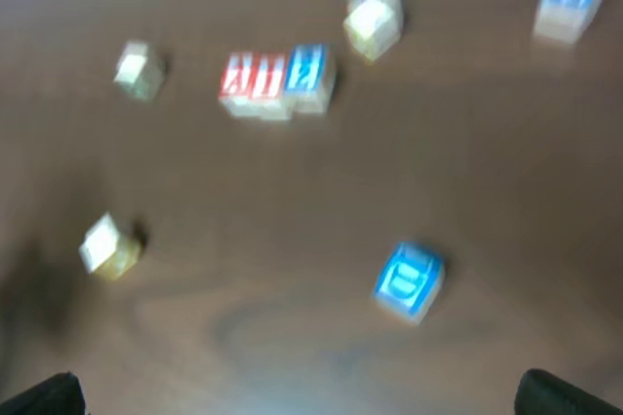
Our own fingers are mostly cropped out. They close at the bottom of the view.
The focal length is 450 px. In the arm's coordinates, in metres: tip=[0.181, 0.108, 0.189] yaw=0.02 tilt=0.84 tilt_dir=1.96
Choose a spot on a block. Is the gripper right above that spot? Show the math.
Block: pixel (411, 278)
Going straight down, the gripper lands at: (416, 404)
Gap right in the image ≈ 0.006 m
Gap up in the image ≈ 0.072 m
Image right, in the arm's axes = (cos(yaw), sin(yaw)) = (cos(0.02), sin(0.02)) = (1.000, 0.020)
Image up, in the arm's axes = (-sin(yaw), cos(yaw)) = (-0.020, 1.000)
Move = gap right * image right + gap up * image up = 0.006 * (1.000, 0.020) + 0.072 * (-0.020, 1.000) = (0.005, 0.072) m
New position = tip + move = (0.181, 0.108) + (0.005, 0.072) = (0.186, 0.180) m
Distance to move = sqrt(0.005^2 + 0.072^2) = 0.072 m
Lined up (within 0.02 m)? 0.072 >= 0.02, so no
